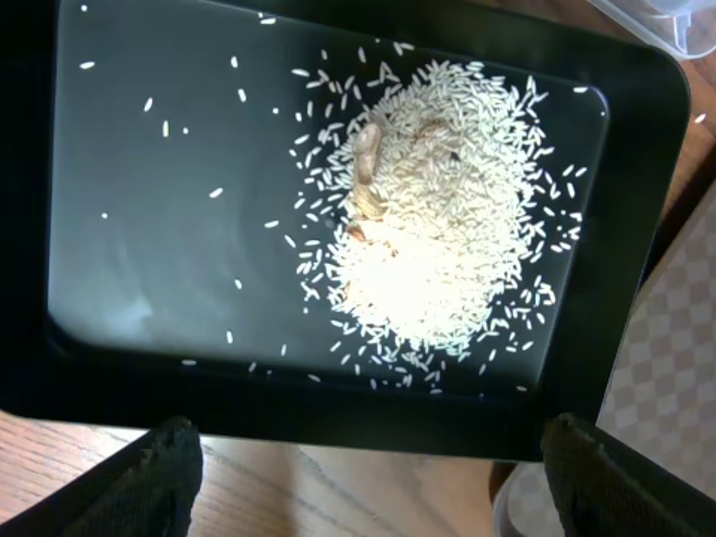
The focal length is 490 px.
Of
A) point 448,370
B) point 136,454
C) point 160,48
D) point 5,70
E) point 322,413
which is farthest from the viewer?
point 448,370

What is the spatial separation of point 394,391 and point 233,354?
0.275 feet

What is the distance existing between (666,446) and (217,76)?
31.3 cm

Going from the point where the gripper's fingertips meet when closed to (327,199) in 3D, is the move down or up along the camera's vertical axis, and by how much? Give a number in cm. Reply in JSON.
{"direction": "up", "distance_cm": 6.6}

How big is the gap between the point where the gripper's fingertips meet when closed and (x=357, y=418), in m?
0.142

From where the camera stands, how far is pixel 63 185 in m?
0.212

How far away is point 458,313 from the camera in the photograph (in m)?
0.244

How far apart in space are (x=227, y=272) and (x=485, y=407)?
0.151 m

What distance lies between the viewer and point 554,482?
9.3 cm

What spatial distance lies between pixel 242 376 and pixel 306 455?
0.058 m

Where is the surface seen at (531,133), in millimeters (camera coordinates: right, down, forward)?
(82, -64, 228)

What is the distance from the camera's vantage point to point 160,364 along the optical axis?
23.6 cm

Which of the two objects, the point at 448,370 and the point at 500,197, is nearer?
the point at 500,197

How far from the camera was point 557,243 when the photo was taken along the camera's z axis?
0.795 ft

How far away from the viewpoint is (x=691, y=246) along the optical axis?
0.820ft

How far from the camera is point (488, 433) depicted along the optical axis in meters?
0.238

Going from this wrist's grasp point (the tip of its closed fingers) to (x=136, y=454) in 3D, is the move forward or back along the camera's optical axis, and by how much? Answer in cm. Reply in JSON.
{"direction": "back", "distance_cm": 1.7}

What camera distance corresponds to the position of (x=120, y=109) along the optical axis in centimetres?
20.8

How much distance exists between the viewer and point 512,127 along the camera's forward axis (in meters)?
0.225

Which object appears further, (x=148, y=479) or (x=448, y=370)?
(x=448, y=370)

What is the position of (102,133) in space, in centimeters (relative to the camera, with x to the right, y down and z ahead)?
(-11.0, -5.8, 20.9)

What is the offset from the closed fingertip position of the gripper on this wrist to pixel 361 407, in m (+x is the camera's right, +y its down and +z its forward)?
(0.001, 0.035, 0.145)

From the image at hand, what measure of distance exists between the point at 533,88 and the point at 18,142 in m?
0.221

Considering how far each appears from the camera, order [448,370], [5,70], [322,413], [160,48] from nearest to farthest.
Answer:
1. [5,70]
2. [160,48]
3. [322,413]
4. [448,370]

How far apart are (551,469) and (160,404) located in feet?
0.581

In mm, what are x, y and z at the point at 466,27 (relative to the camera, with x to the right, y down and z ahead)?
(44, -98, 195)
